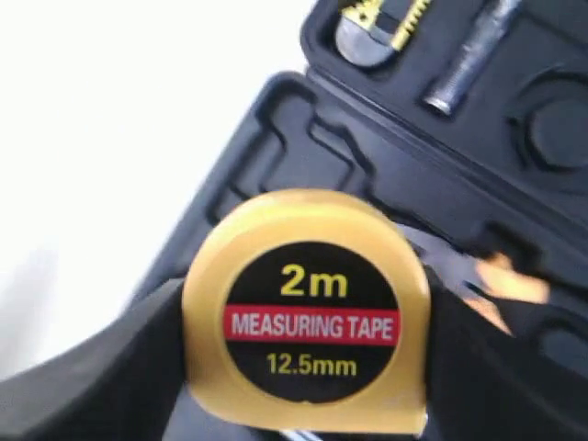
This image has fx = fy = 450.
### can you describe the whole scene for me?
a rounded yellow tape measure with a black and red label is up close near the bottom middle. behind it is a blurry dark case with molded compartments, some empty and some holding tools. the upper left is a plain white surface.

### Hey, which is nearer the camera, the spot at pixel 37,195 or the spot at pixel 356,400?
The spot at pixel 356,400.

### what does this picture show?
a yellow tape measure in front of a dark, open tool case with molded slots, against a white background.

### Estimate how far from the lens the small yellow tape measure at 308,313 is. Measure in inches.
About 3.9 in.

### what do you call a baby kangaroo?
a joey

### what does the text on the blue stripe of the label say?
the stripe is red, and it says measuring tape

